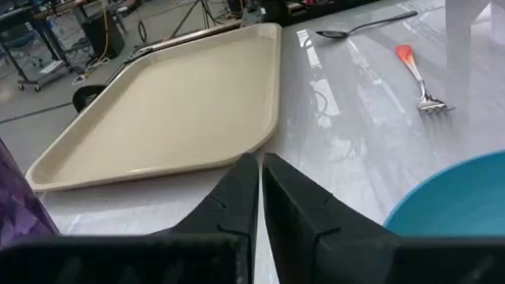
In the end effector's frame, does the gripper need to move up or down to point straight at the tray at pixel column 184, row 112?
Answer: down
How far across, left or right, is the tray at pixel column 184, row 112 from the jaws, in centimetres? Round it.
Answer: 8 to the left
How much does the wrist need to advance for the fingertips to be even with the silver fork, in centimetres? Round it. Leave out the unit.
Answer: 23
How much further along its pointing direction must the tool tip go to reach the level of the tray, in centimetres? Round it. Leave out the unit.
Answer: 37
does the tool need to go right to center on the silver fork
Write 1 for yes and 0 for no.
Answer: 1
